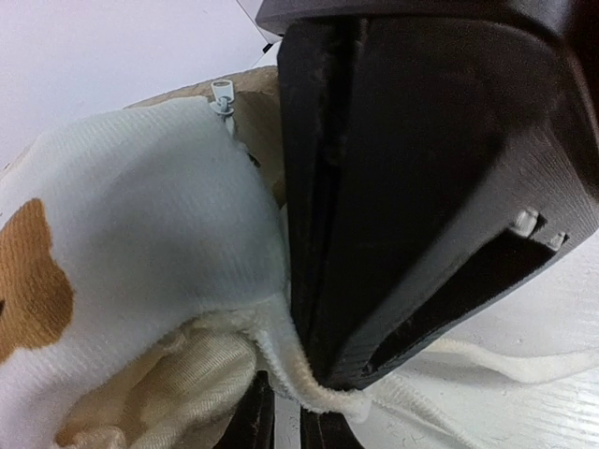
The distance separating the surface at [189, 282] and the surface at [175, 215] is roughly 14 mm.
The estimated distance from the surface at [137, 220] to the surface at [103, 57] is 593 mm.
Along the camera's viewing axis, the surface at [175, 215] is 64 mm out.
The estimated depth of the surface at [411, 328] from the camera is 65 mm.
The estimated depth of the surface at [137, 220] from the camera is 61 mm.
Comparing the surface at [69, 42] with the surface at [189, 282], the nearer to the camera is the surface at [189, 282].
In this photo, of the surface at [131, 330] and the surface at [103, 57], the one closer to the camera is the surface at [131, 330].
